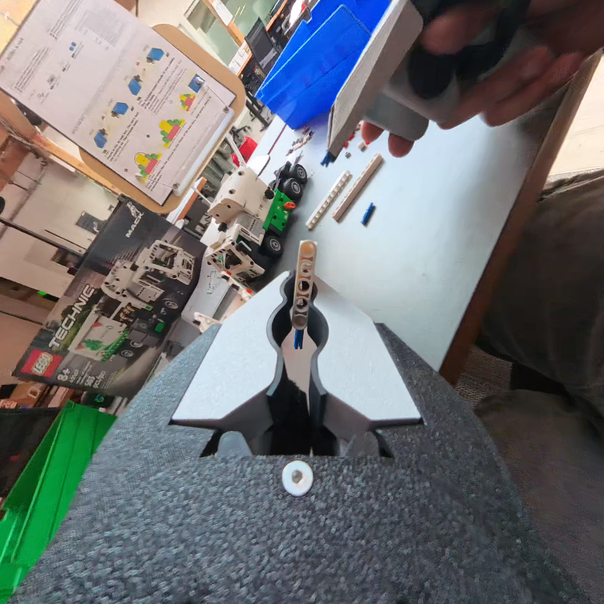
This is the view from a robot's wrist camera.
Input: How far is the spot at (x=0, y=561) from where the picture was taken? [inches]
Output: ~14.9 inches
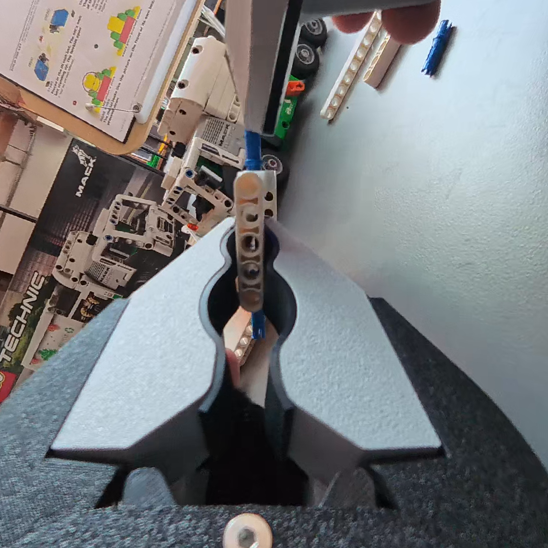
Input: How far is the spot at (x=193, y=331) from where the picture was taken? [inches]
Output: ~3.4 inches
